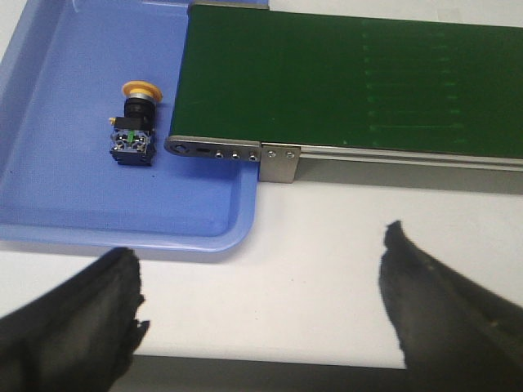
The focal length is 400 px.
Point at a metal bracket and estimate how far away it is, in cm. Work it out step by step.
Pixel: (279, 159)
Edge pixels: (261, 162), (297, 165)
Size in pixels = √((297 − 261)² + (165 − 162)²) = 36 px
Physical size ≈ 3.2 cm
Depth = focal length × physical size / size in pixels = 400 × 3.2 / 36 = 35.6 cm
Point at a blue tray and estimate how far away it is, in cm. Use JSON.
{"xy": [73, 52], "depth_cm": 44.4}
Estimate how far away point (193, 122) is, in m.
0.333
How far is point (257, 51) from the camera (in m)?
0.368
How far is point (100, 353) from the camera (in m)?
0.094
